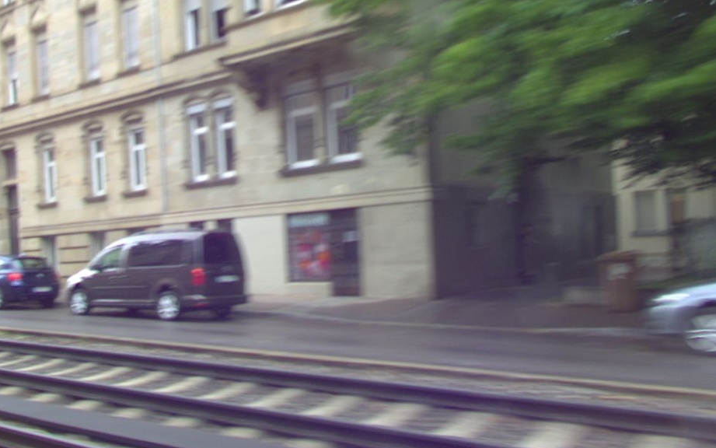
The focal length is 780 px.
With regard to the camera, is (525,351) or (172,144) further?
(172,144)

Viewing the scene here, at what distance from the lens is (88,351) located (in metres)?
10.6

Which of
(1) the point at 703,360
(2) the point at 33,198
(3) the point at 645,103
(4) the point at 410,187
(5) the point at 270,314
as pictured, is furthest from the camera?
(2) the point at 33,198

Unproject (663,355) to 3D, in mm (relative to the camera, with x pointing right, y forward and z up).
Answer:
(3757, 10372, -1614)

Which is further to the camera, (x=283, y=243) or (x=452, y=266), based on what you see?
(x=283, y=243)

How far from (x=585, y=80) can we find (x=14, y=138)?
21.4 m

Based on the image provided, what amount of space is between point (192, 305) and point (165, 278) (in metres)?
0.85

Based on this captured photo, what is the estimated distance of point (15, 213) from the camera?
2689cm

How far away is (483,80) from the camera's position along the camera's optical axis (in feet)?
37.9

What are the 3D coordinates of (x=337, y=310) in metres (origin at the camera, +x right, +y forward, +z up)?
(-0.47, 16.96, -1.83)

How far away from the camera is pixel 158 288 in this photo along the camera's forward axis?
50.7 ft

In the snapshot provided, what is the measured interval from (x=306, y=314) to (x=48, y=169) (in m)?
13.8

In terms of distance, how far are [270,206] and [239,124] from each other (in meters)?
2.35

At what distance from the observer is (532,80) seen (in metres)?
13.0

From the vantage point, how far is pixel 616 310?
1481 centimetres

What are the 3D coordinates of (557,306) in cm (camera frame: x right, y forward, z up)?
(382, 1591, -159)

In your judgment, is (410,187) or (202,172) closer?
(410,187)

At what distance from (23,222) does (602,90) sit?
845 inches

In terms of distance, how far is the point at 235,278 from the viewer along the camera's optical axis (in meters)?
15.8

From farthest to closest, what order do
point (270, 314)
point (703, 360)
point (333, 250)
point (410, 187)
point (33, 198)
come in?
point (33, 198) → point (333, 250) → point (410, 187) → point (270, 314) → point (703, 360)

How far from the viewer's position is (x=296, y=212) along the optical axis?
19319 millimetres

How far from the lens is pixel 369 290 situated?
18.1 m

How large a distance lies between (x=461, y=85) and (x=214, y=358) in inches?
204
